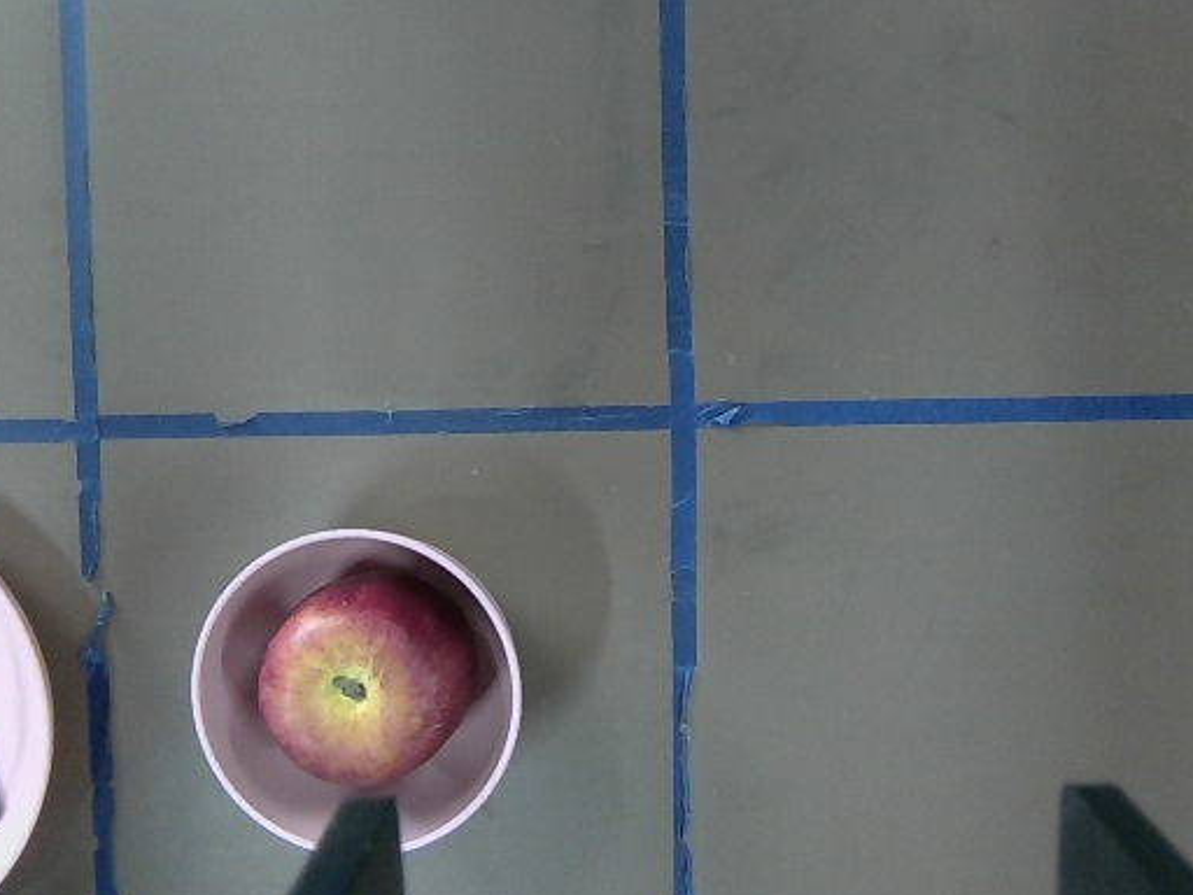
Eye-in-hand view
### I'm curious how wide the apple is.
Roughly 7.0 cm.

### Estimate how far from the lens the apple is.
Roughly 37.2 cm.

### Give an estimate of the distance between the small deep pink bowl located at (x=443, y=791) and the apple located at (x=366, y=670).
Roughly 6.5 cm.

